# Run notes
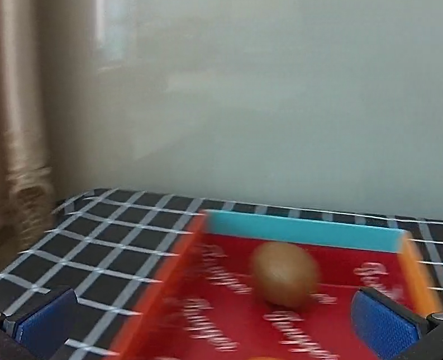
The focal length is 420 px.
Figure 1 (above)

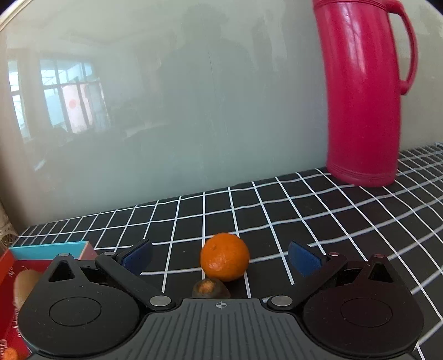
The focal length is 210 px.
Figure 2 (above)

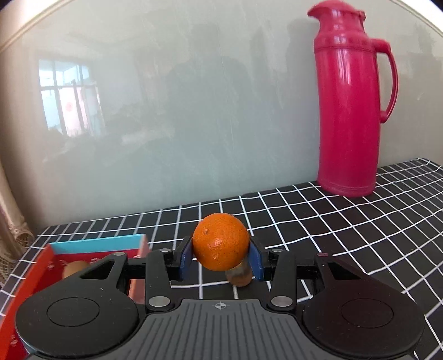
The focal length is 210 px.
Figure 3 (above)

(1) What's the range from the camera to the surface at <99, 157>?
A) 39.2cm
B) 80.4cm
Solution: A
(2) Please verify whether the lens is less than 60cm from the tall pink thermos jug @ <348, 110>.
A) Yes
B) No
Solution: A
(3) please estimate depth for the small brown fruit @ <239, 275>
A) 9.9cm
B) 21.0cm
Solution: B
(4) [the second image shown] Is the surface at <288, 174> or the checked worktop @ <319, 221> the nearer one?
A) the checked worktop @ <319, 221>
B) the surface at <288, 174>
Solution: A
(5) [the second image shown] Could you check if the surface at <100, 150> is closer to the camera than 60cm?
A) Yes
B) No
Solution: A
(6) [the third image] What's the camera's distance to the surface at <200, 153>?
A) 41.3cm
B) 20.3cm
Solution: A
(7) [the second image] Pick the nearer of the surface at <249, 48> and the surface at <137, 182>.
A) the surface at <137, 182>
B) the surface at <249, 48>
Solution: B
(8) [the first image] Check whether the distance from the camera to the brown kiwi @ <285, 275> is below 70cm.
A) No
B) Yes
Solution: B
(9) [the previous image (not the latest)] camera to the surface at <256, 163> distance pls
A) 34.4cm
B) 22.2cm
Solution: A
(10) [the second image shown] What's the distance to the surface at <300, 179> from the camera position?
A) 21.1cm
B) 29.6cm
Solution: B
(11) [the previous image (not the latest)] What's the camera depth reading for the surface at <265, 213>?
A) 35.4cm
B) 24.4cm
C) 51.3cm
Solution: B
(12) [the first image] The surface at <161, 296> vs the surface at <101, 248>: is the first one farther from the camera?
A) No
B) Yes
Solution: A
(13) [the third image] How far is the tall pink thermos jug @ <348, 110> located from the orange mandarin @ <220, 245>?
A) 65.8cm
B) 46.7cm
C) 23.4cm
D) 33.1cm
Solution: D
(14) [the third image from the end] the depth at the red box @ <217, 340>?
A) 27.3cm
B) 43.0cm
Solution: A
